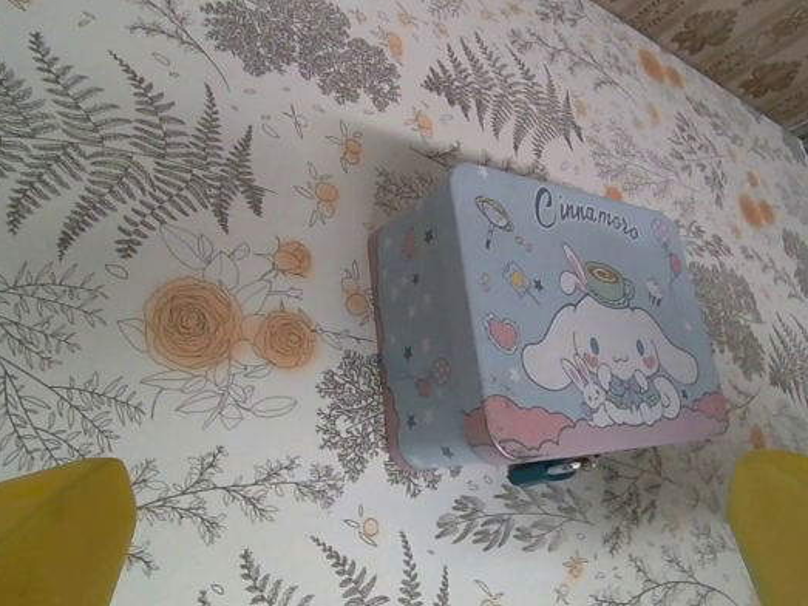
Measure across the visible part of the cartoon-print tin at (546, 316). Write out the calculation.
Real size ≈ 12.7 cm
Edge pixels: (534, 181), (560, 456)
Size in pixels = √((560 − 534)² + (456 − 181)²) = 276 px
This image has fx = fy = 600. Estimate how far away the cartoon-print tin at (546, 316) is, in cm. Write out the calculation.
Depth = focal length × real size ÷ size in pixels = 600 × 12.7 ÷ 276 = 27.6 cm
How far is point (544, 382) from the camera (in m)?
0.25
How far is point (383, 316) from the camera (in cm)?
29.6
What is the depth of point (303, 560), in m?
0.24
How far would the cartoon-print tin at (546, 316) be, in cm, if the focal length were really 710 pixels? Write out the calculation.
Depth = focal length × real size ÷ size in pixels = 710 × 12.7 ÷ 276 = 32.7 cm
